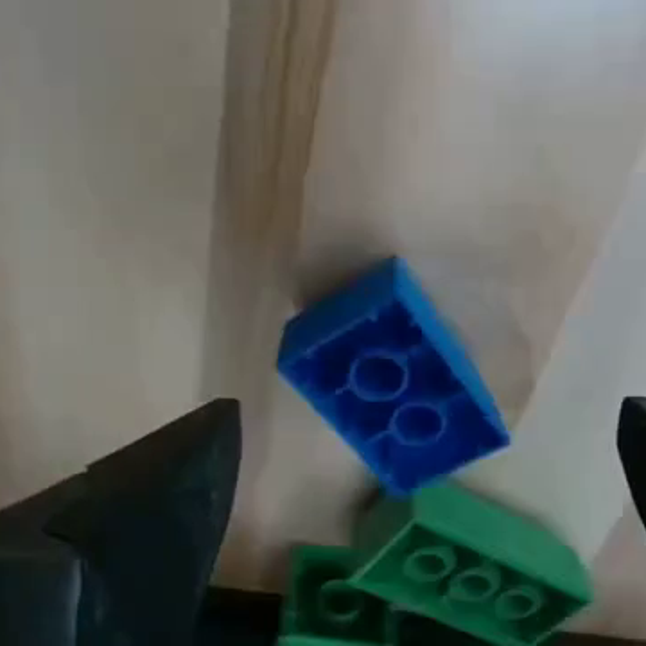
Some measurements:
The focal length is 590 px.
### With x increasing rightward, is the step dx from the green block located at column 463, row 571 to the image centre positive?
No.

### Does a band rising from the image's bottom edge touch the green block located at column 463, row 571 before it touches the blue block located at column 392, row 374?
Yes.

